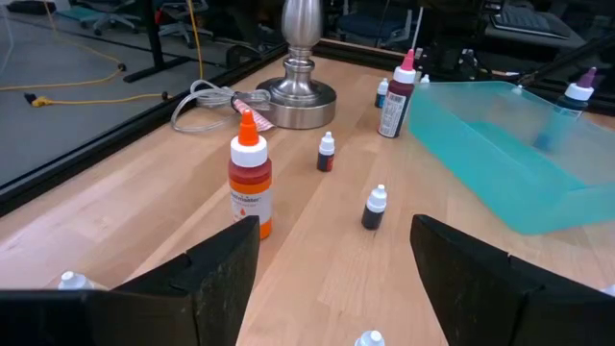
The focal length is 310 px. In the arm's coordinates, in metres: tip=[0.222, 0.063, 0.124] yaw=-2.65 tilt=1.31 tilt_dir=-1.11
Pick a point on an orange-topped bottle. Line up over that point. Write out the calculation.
Orange-topped bottle: at (251, 162)
Where the gripper would land: below the picture
Gap right in the picture ≈ -0.050 m
Gap up in the picture ≈ 0.119 m
Picture right, in the arm's axes = (cos(yaw), sin(yaw)) = (cos(-2.65), sin(-2.65)) = (-0.882, -0.472)
Picture up, in the arm's axes = (-sin(yaw), cos(yaw)) = (0.472, -0.882)
Move = gap right × picture right + gap up × picture up = -0.050 × (-0.882, -0.472) + 0.119 × (0.472, -0.882) = (0.100, -0.081) m
Goal = tip + move = (0.222, 0.063) + (0.100, -0.081) = (0.322, -0.018) m
Length of the move = √(0.100² + (-0.081)²) = 0.129 m
Lined up before the move (within 0.02 m)? 0.129 ≥ 0.02, so no
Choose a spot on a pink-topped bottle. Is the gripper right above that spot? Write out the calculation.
Pink-topped bottle: at (400, 90)
Where the gripper would land: below the picture
Gap right in the picture ≈ 0.114 m
Gap up in the picture ≈ 0.325 m
Picture right, in the arm's axes = (cos(yaw), sin(yaw)) = (cos(-2.65), sin(-2.65)) = (-0.882, -0.472)
Picture up, in the arm's axes = (-sin(yaw), cos(yaw)) = (0.472, -0.882)
Move = gap right × picture right + gap up × picture up = 0.114 × (-0.882, -0.472) + 0.325 × (0.472, -0.882) = (0.053, -0.340) m
Goal = tip + move = (0.222, 0.063) + (0.053, -0.340) = (0.275, -0.277) m
Length of the move = √(0.053² + (-0.340)²) = 0.344 m
Lined up (within 0.02 m)? 0.344 ≥ 0.02, so no
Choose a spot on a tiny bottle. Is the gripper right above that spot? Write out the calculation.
Tiny bottle: at (328, 142)
Where the gripper would land: below the picture
Gap right in the picture ≈ 0.019 m
Gap up in the picture ≈ 0.237 m
Picture right, in the arm's axes = (cos(yaw), sin(yaw)) = (cos(-2.65), sin(-2.65)) = (-0.882, -0.472)
Picture up, in the arm's axes = (-sin(yaw), cos(yaw)) = (0.472, -0.882)
Move = gap right × picture right + gap up × picture up = 0.019 × (-0.882, -0.472) + 0.237 × (0.472, -0.882) = (0.095, -0.218) m
Goal = tip + move = (0.222, 0.063) + (0.095, -0.218) = (0.317, -0.155) m
Length of the move = √(0.095² + (-0.218)²) = 0.238 m
Lined up (within 0.02 m)? 0.238 ≥ 0.02, so no
